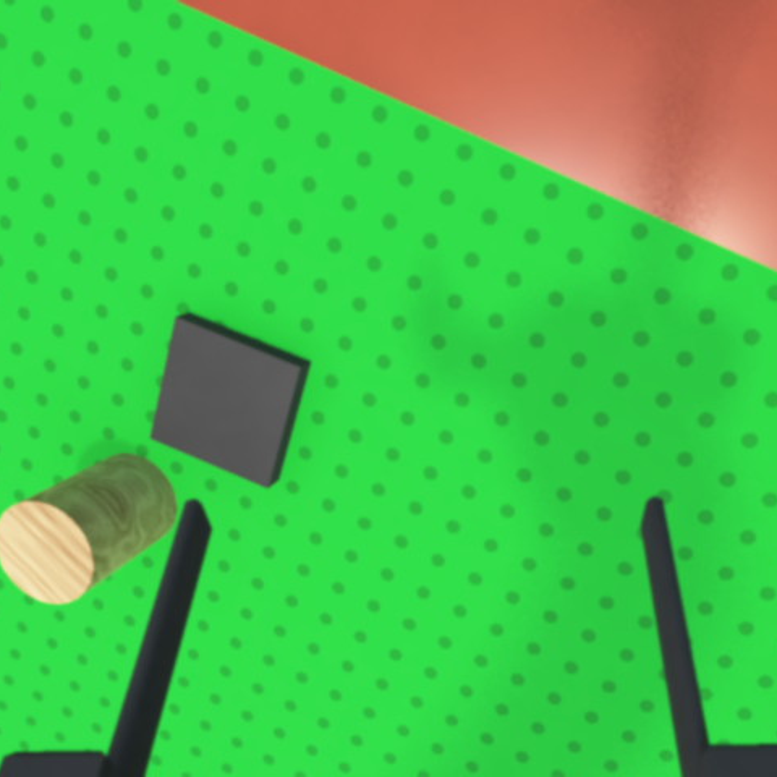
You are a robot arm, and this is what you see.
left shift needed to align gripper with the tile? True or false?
True.

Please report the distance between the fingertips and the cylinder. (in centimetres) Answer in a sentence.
From the fingertips, the distance to the cylinder comes to 21.0 cm.

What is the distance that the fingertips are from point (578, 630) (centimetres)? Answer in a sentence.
The gap from the gripper tips to point (578, 630) is around 19.9 cm.

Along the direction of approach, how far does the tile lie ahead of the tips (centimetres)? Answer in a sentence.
The approach-axis offset between the TCP and the tile is 13.5 cm.

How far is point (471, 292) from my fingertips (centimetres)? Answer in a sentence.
The gap from the gripper tips to point (471, 292) is around 16.3 cm.

